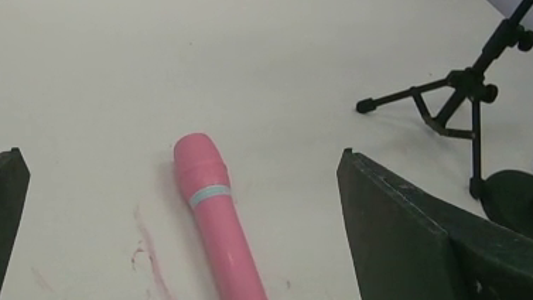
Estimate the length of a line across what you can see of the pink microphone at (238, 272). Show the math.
True size ~ 3.3 cm
Endpoints: (214, 281), (255, 267)
Size in the image = sqrt((255 - 214)**2 + (281 - 267)**2) = 43 px
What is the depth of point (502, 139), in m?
0.683
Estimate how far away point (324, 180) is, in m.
0.562
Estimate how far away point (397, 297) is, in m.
0.105
